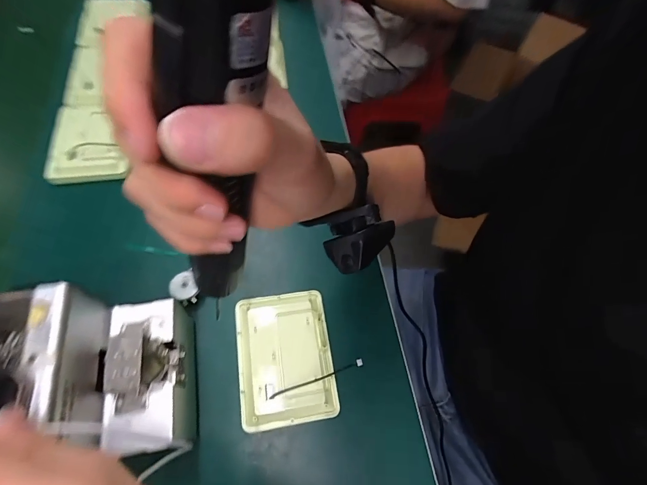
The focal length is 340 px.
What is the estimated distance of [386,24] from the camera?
757 millimetres

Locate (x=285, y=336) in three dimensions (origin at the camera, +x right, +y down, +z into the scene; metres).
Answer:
(-0.041, 0.102, 0.371)

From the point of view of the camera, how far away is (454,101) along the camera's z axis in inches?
46.40

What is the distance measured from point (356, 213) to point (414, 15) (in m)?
0.659

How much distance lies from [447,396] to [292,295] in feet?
0.905

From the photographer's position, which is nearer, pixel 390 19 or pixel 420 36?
pixel 390 19

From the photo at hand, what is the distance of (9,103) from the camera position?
1036mm

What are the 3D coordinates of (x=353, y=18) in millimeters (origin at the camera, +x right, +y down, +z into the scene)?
(79, -583, 884)

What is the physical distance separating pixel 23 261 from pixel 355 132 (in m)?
0.876

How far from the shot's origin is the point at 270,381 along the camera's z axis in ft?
1.153

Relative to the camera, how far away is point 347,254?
24.2cm

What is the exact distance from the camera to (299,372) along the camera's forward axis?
1.166 feet

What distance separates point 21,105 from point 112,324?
1.178 meters

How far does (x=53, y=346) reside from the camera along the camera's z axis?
234 mm

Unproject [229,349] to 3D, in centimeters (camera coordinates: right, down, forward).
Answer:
(-10.6, 12.1, 38.6)

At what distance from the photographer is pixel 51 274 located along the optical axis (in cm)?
45.3

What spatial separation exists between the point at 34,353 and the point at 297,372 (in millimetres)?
218

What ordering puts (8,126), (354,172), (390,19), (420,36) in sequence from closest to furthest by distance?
1. (354,172)
2. (390,19)
3. (420,36)
4. (8,126)

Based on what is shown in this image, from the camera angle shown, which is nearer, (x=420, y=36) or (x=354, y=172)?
(x=354, y=172)

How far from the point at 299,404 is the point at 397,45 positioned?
844mm

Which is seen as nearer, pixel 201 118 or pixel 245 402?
pixel 201 118

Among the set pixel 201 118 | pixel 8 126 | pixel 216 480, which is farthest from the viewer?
pixel 8 126

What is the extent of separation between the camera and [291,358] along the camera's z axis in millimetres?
362
